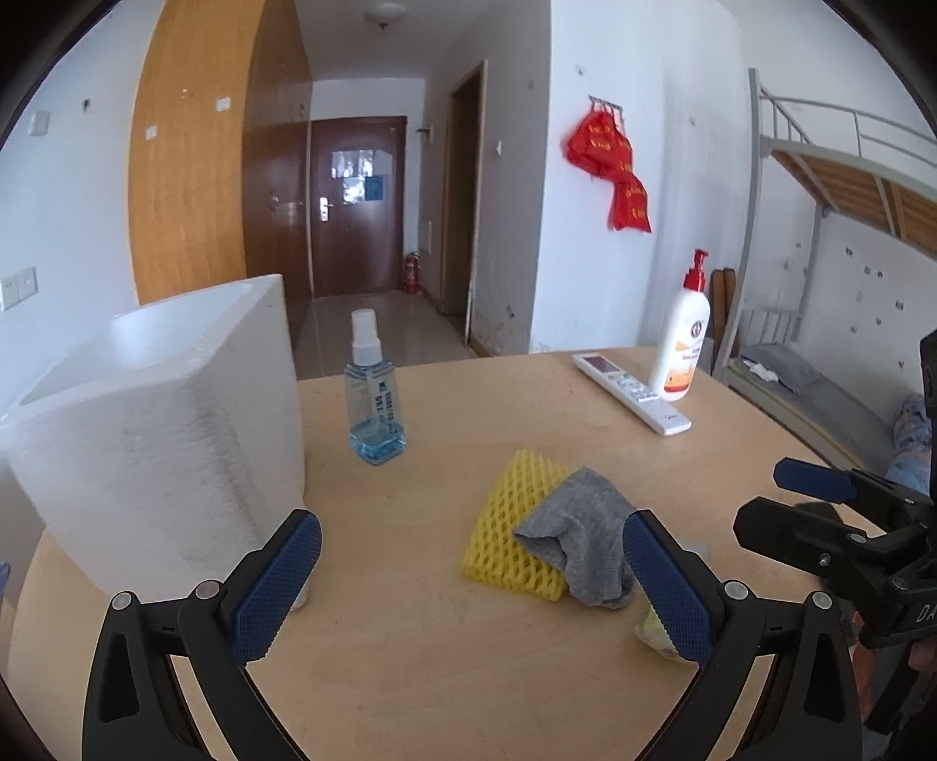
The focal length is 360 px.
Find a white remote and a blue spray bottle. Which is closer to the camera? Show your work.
White remote: at (633, 392), depth ≈ 39.0 cm
Blue spray bottle: at (375, 398), depth ≈ 27.5 cm
Comparison: 27.5 < 39.0
Closer to the camera: blue spray bottle
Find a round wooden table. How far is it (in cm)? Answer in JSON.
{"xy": [468, 672], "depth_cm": 15.6}
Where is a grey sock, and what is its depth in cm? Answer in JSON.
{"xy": [579, 541], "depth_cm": 19.4}
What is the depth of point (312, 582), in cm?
19.6
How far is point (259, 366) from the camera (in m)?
0.165
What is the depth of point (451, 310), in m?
3.026
